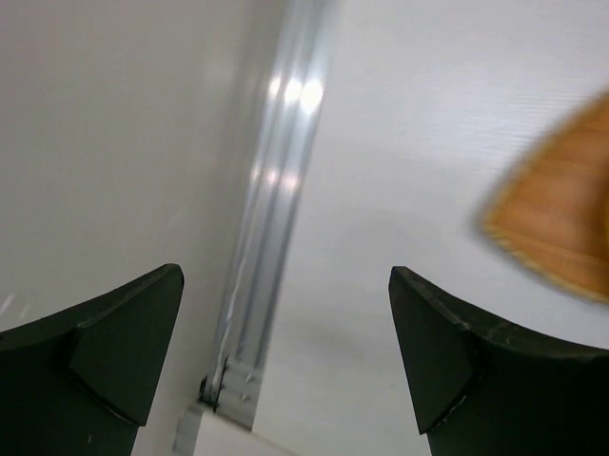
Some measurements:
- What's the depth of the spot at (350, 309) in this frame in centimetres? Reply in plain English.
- Depth: 42.8 cm.
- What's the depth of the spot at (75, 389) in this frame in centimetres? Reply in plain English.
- Depth: 8.2 cm.
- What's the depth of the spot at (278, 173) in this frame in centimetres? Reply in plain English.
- Depth: 45.7 cm.
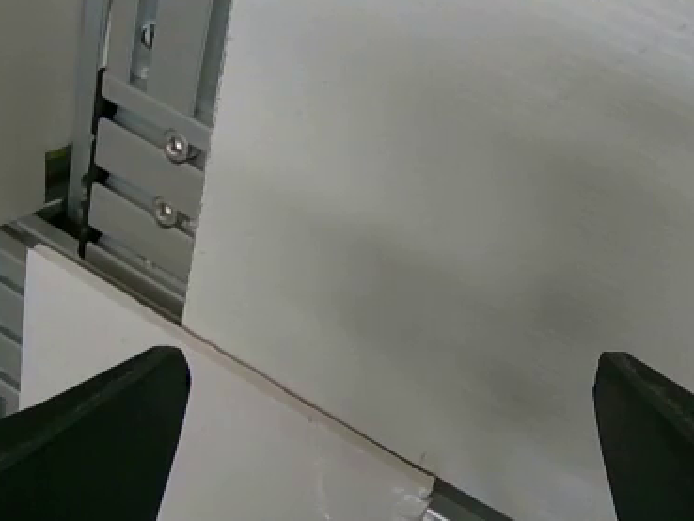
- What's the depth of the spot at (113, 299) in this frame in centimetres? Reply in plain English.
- Depth: 30.3 cm.
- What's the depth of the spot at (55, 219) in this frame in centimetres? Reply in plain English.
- Depth: 32.6 cm.
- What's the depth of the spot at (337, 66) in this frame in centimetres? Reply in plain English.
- Depth: 21.8 cm.
